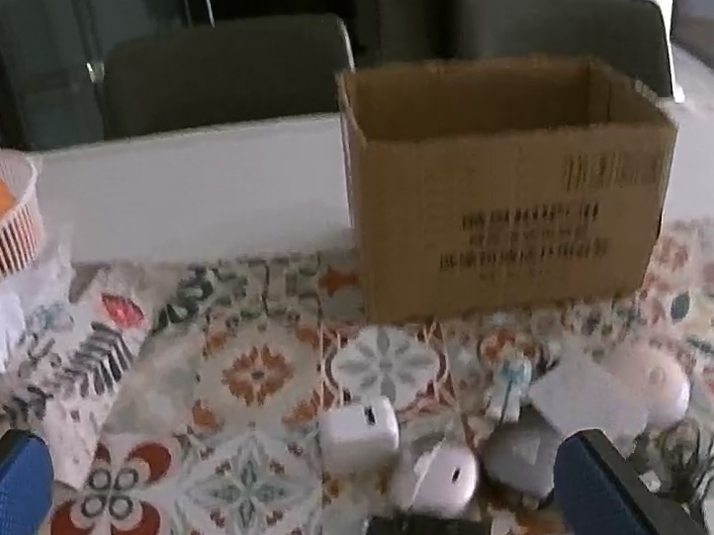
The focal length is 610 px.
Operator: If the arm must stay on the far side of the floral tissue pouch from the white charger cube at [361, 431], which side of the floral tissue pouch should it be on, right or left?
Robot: left
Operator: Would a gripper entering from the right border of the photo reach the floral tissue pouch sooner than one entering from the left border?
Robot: no
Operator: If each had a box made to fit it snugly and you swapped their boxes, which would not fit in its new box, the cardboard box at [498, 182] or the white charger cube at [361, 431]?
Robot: the cardboard box
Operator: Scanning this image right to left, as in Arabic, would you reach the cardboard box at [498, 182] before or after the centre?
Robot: before
